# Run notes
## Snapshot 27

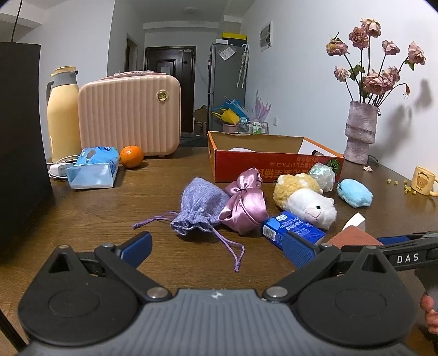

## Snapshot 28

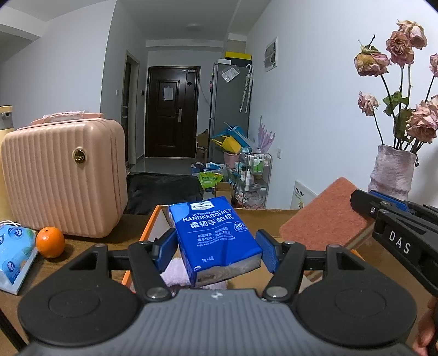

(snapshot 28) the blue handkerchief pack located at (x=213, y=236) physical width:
50 mm
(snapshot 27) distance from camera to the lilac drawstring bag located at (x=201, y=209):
267 mm
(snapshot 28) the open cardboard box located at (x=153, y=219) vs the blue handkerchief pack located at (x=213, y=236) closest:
The blue handkerchief pack
